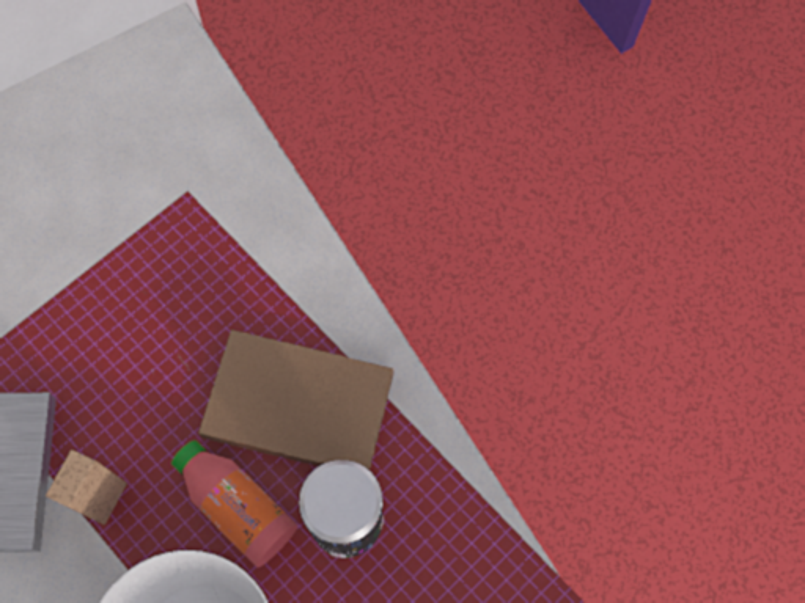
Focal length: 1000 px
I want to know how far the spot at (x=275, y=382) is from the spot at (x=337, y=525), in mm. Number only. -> 188
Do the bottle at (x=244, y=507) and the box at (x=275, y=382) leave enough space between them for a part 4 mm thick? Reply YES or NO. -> YES
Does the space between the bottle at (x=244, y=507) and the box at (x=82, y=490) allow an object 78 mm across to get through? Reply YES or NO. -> NO
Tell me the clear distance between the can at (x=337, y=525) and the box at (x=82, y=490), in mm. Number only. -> 173
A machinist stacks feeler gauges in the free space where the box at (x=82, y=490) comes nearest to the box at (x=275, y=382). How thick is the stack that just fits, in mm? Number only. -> 79
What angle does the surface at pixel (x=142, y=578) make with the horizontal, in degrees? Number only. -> 80
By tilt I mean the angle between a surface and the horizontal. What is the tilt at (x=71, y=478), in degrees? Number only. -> 1
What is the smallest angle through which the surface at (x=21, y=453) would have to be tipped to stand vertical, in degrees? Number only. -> 90
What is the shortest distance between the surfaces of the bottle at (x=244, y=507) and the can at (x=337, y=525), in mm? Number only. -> 10
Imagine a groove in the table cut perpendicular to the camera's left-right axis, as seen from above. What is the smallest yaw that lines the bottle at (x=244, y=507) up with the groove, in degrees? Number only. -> 49
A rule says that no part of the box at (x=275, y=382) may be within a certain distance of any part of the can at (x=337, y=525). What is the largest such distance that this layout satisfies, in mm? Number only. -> 9
